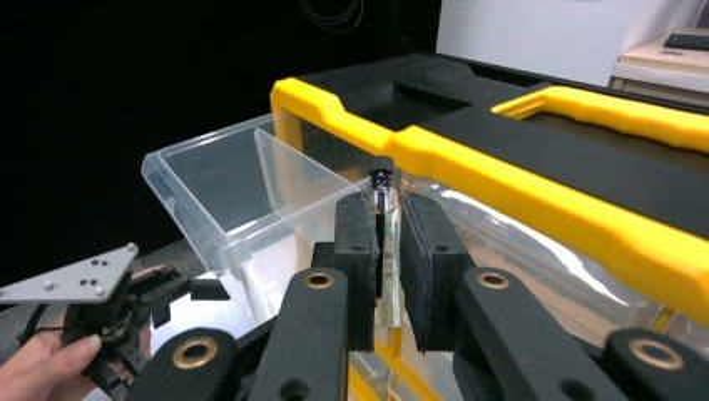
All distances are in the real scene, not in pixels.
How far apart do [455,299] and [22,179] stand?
133.1 centimetres

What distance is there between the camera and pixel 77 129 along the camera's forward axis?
102.6 cm

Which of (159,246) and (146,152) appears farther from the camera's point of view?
(159,246)

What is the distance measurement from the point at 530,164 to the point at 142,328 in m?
0.35

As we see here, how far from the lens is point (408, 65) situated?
0.30 meters

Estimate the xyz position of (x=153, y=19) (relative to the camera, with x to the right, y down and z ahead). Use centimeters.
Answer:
(-56.1, -50.6, 100.8)

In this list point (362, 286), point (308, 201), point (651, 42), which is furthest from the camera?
point (651, 42)

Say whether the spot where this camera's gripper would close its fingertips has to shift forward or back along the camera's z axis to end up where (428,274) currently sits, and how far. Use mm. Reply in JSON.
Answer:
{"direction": "back", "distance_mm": 35}

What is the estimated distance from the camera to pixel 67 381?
0.957 ft

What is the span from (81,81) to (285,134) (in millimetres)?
1015

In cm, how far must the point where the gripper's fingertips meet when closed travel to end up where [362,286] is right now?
3.5

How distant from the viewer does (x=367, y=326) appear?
8.2 centimetres

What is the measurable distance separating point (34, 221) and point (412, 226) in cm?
137.9

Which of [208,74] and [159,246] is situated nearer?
[208,74]

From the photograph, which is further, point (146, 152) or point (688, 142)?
point (146, 152)

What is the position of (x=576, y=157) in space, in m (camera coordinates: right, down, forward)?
(0.098, -0.019, 0.160)

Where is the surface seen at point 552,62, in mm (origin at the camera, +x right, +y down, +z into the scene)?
(692, -479, 1256)

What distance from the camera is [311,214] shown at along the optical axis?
0.569 ft

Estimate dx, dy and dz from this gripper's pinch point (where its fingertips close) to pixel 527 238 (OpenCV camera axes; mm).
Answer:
(61, 9, 33)

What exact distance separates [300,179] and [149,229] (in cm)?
128.6

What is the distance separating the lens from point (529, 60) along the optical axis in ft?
4.33

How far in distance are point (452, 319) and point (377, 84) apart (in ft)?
0.68

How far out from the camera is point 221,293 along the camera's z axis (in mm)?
373

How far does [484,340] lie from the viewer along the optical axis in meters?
0.06

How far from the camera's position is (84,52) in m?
0.95

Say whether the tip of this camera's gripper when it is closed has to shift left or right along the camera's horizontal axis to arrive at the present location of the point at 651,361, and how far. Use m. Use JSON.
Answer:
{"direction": "right", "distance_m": 0.034}

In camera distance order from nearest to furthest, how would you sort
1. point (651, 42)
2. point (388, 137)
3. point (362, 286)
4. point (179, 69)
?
point (362, 286)
point (388, 137)
point (179, 69)
point (651, 42)
